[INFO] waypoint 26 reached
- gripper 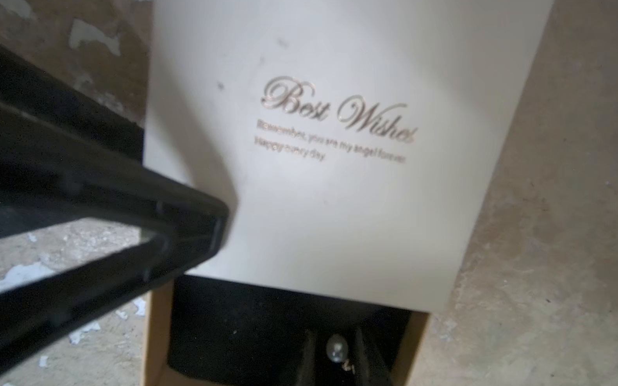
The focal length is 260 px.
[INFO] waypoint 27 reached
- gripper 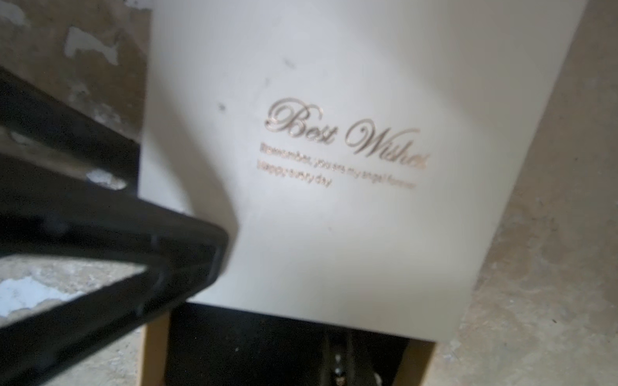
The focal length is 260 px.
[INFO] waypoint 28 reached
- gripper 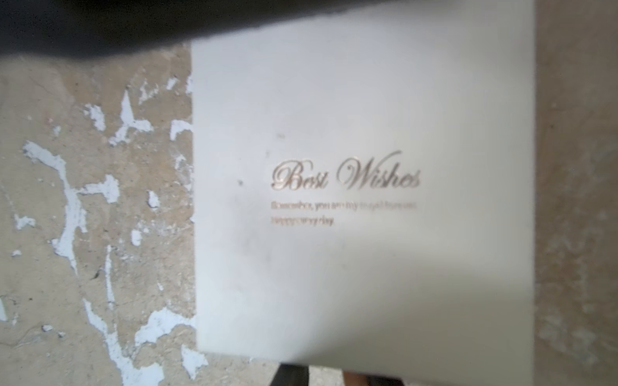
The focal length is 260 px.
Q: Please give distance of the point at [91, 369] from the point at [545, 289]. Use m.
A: Somewhere around 0.230 metres.
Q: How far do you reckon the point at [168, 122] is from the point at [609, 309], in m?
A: I get 0.192 metres.
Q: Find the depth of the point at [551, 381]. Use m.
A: Somewhere near 0.088 metres.
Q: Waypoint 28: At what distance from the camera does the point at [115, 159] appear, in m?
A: 0.145 metres.
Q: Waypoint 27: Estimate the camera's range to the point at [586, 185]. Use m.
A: It's 0.103 metres away.
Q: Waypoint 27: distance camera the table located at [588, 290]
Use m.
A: Somewhere near 0.114 metres.
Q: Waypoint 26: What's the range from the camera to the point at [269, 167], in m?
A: The depth is 0.070 metres.
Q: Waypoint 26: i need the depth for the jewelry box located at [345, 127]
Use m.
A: Depth: 0.069 metres.
